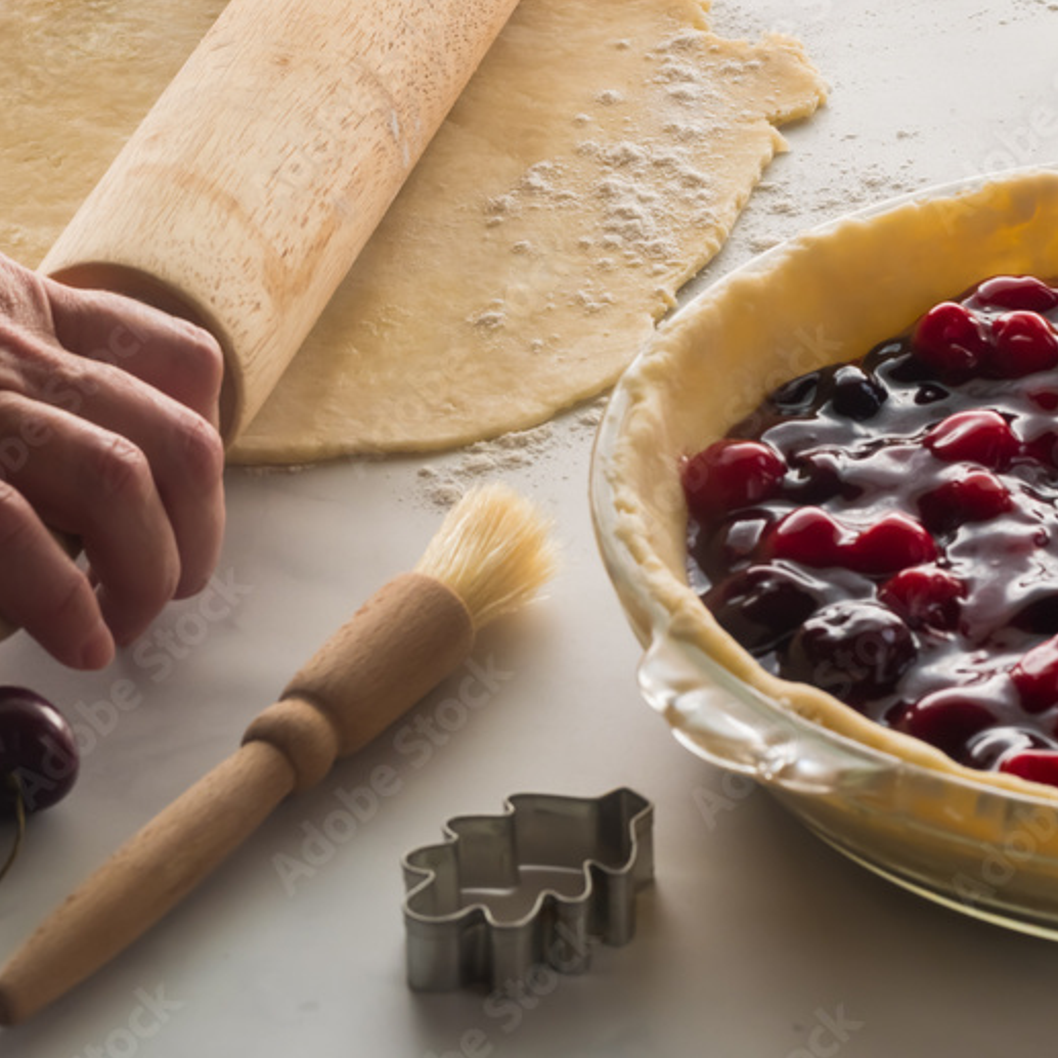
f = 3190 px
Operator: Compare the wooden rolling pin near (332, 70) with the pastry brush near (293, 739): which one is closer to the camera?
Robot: The pastry brush is closer.
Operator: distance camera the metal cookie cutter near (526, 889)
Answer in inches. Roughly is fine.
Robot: Close to 23 inches.
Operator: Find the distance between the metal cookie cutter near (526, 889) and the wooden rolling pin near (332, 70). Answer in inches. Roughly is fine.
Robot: Roughly 8 inches.
